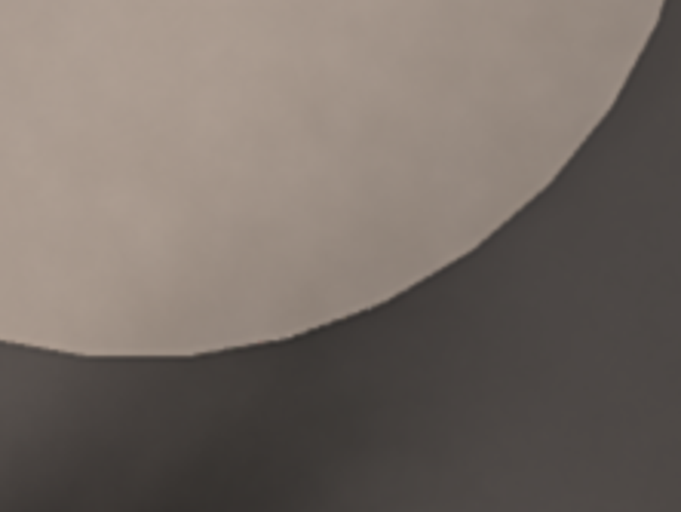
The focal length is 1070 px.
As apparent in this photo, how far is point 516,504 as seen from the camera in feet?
0.316

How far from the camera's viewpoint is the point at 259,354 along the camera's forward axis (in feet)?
0.317

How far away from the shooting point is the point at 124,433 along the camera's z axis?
9.6 cm

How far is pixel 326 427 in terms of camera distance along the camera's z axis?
0.096 metres

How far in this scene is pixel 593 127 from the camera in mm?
96

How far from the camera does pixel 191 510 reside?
95mm
